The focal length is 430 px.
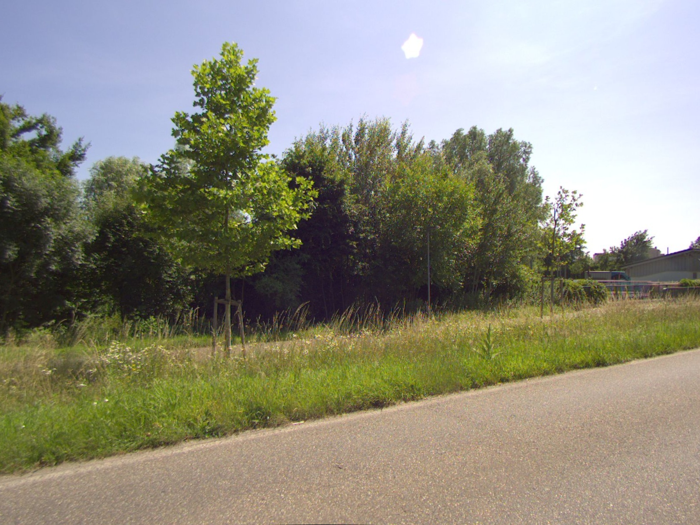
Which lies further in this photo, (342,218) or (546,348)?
(342,218)

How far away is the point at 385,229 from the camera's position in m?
21.7

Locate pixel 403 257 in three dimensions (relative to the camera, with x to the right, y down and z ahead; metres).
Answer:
(2.58, -0.25, 21.03)

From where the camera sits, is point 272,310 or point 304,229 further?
point 272,310

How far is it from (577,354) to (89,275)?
1887cm

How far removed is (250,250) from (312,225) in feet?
29.3

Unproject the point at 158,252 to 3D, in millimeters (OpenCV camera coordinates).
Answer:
(-7692, -394, 16869)

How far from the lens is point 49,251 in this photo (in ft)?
51.7

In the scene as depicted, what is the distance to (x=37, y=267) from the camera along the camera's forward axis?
15991mm

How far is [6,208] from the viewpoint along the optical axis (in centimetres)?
1417

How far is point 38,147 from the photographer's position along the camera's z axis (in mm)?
18370

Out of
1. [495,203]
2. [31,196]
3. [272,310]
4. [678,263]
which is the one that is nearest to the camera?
[31,196]

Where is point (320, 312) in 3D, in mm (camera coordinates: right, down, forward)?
(-1604, 2649, 23567)

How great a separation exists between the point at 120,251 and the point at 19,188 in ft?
15.0

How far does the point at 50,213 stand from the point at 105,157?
56.4ft

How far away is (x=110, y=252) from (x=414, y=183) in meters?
14.0

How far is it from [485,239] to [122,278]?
18.1 meters

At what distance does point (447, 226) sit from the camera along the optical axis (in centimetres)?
2037

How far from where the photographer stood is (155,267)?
1777cm

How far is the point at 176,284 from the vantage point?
64.8ft

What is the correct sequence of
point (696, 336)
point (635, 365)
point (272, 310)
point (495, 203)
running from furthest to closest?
point (495, 203) → point (272, 310) → point (696, 336) → point (635, 365)

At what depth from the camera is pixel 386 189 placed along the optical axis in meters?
21.1

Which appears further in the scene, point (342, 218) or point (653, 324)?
point (342, 218)
